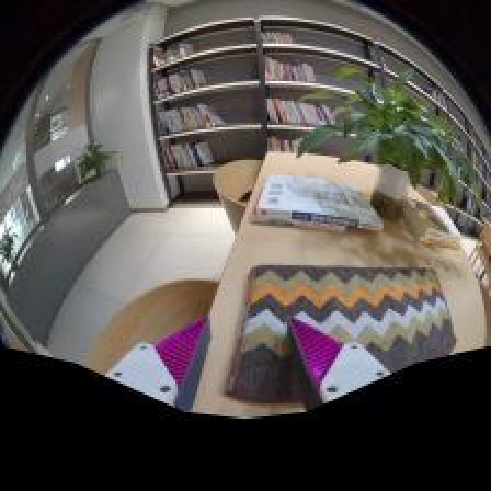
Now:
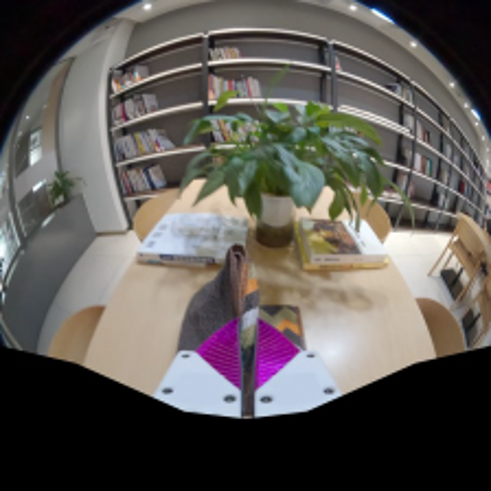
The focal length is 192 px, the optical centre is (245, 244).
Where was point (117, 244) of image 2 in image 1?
[155, 221]
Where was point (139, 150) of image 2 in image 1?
[185, 124]
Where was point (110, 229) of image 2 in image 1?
[148, 205]
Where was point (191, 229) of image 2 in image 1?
[314, 191]
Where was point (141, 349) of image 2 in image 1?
hidden
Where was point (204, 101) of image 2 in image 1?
[261, 80]
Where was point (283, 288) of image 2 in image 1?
[414, 255]
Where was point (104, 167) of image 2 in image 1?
[145, 140]
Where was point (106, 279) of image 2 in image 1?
[144, 257]
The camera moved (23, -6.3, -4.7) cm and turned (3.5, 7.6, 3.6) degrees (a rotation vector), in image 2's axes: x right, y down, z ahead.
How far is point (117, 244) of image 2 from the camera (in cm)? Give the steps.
Match in image 1: (155, 221)
Lens distortion: too large to triangulate
Depth: about 179.1 cm
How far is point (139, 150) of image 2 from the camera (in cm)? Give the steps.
Match in image 1: (185, 124)
Lens distortion: too large to triangulate
Depth: about 154.1 cm
